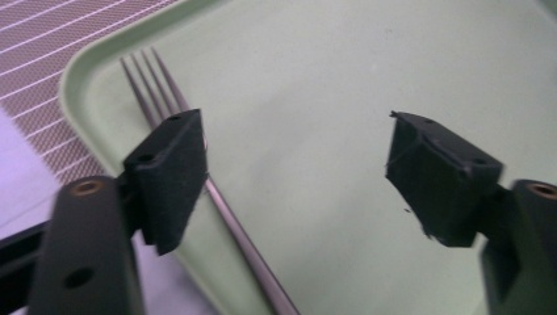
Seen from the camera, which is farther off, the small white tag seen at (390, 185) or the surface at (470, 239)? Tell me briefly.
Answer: I don't see any small white tag in this image.
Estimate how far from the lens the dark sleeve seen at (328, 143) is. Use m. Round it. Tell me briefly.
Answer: This image doesn't seem to have a dark sleeve in it.
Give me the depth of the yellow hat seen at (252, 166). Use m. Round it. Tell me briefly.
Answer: I can't tell, because I don't see any yellow hat.
